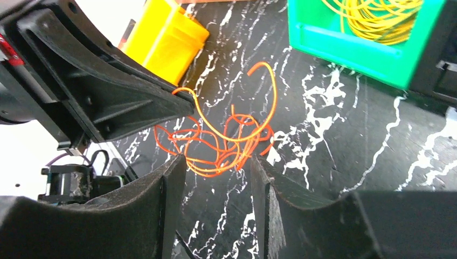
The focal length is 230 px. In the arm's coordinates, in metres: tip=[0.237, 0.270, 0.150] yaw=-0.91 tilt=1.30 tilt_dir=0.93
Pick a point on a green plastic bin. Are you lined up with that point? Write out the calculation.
Green plastic bin: pixel (386, 62)
Spot straight below the gripper: (309, 176)
Error right in the picture ≈ 0.090 m
Error up in the picture ≈ 0.074 m
Picture right, in the arm's axes = (cos(yaw), sin(yaw)) = (cos(-0.91), sin(-0.91)) = (0.614, -0.790)
Picture up, in the arm's axes = (-sin(yaw), cos(yaw)) = (0.790, 0.614)
Move = error right × picture right + error up × picture up = 0.090 × (0.614, -0.790) + 0.074 × (0.790, 0.614) = (0.114, -0.026) m
Goal = tip + move = (0.237, 0.270) + (0.114, -0.026) = (0.351, 0.244) m
Distance to move = √(0.114² + (-0.026)²) = 0.117 m
Lined up (within 0.02 m)? 0.117 ≥ 0.02, so no
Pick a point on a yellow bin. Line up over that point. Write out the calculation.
Yellow bin: pixel (168, 36)
Spot straight below the gripper: (309, 176)
Error right in the picture ≈ -0.168 m
Error up in the picture ≈ 0.227 m
Picture right, in the arm's axes = (cos(yaw), sin(yaw)) = (cos(-0.91), sin(-0.91)) = (0.614, -0.790)
Picture up, in the arm's axes = (-sin(yaw), cos(yaw)) = (0.790, 0.614)
Move = error right × picture right + error up × picture up = -0.168 × (0.614, -0.790) + 0.227 × (0.790, 0.614) = (0.076, 0.272) m
Goal = tip + move = (0.237, 0.270) + (0.076, 0.272) = (0.313, 0.542) m
Distance to move = √(0.076² + 0.272²) = 0.282 m
Already lined up (within 0.02 m)? 0.282 ≥ 0.02, so no
